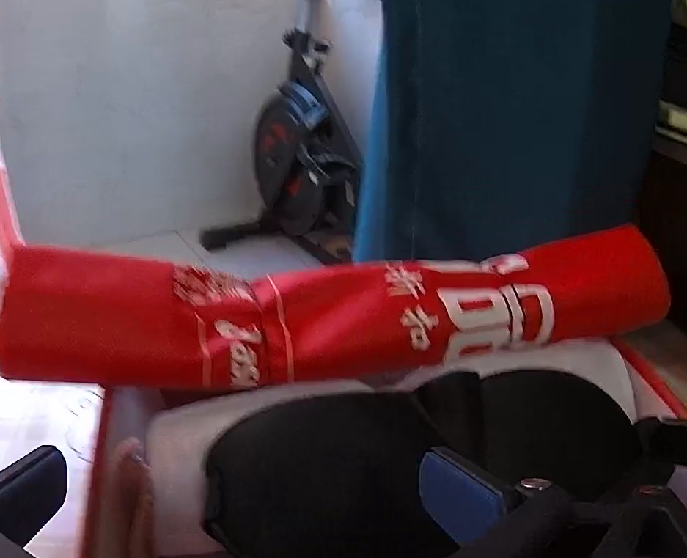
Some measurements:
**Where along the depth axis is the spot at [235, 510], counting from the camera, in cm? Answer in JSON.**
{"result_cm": 18.4}

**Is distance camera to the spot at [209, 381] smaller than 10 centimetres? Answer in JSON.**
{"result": false}

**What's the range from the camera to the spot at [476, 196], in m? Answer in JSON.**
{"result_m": 0.471}

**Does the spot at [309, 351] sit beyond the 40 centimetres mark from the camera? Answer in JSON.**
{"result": false}

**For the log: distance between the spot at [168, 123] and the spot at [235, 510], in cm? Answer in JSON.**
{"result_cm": 184.7}

